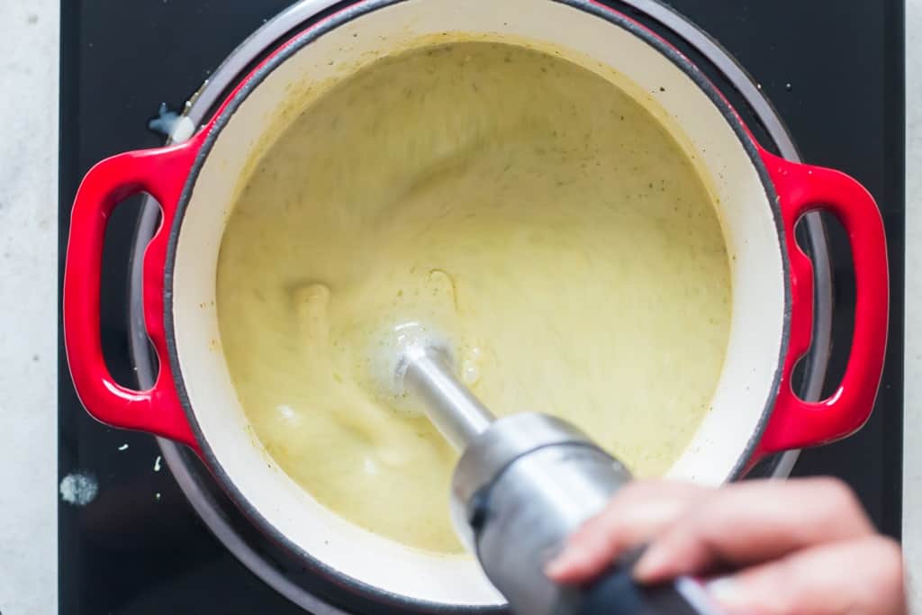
Would you say pixel (329, 296) is behind the red pot handle at (85, 289), depth-wise, from the camera's view? Format: JSON
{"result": true}
Which of pixel (548, 214) and the stainless steel blender shaft is at the greater distance from the camera? Format: JSON
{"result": "pixel (548, 214)"}
distance camera pixel (67, 483)
Answer in inches. Format: JSON
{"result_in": 21}
What's the depth to pixel (754, 342) (inches)? Format: JSON
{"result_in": 21}
What is the direct line distance between the red pot handle at (85, 289) and the stainless steel blender shaft at (445, 396) (inches)? Format: JSON
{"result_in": 6}
